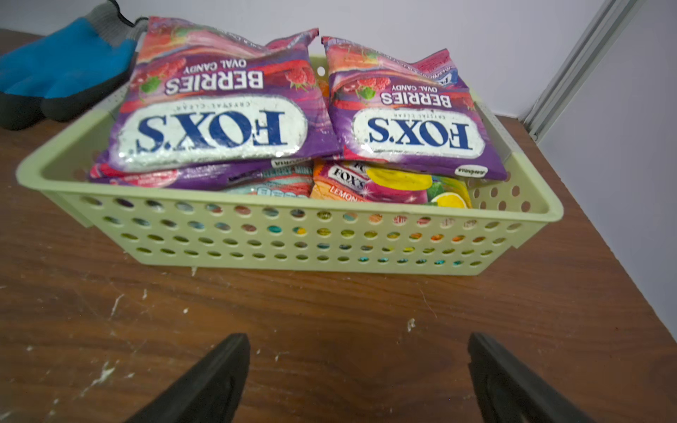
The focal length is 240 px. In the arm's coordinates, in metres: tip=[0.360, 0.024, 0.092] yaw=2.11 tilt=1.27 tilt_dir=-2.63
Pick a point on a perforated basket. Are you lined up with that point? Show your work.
Perforated basket: at (293, 238)
Going straight down, the gripper lands at: (337, 393)
Offset right in the picture ≈ -0.036 m
Offset up in the picture ≈ 0.069 m
Picture right, in the arm's axes = (cos(yaw), sin(yaw)) = (cos(2.11), sin(2.11)) = (-0.513, 0.858)
Picture up, in the arm's axes = (-sin(yaw), cos(yaw)) = (-0.858, -0.513)
Move = offset right × picture right + offset up × picture up = -0.036 × (-0.513, 0.858) + 0.069 × (-0.858, -0.513) = (-0.041, -0.066) m
Goal = tip + move = (0.360, 0.024) + (-0.041, -0.066) = (0.319, -0.042) m
Distance to move = √((-0.041)² + (-0.066)²) = 0.078 m
Lined up (within 0.02 m)? 0.078 ≥ 0.02, so no
